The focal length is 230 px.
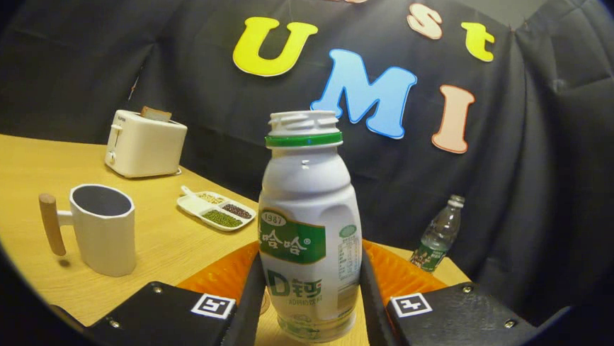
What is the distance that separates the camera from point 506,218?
65.5 cm

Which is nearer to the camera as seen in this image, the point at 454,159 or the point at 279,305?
the point at 279,305

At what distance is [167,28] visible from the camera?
39.48 inches

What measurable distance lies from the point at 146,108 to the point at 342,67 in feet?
2.585

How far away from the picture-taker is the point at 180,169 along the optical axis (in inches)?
33.13

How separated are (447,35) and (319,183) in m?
1.165

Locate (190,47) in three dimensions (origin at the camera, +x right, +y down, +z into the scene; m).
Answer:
(-0.654, -0.759, 0.974)

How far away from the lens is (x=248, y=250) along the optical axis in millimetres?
133

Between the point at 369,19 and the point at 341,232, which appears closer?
the point at 341,232

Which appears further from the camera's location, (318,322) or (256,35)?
(256,35)

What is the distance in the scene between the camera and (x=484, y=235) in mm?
716

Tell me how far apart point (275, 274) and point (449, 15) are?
135.0cm

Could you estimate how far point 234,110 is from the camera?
3.014ft

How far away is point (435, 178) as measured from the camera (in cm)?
81.1

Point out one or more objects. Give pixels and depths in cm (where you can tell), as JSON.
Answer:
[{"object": "white toaster", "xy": [144, 143], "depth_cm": 62.2}, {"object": "white juice bottle", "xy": [309, 220], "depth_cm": 10.0}, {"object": "wooden table", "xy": [19, 184]}, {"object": "clear plastic water bottle", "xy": [438, 234]}, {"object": "white cup", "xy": [104, 232]}]

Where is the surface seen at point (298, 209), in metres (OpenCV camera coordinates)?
(-0.004, 0.018, 0.100)

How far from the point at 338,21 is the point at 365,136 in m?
0.613

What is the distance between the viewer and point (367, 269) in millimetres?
113
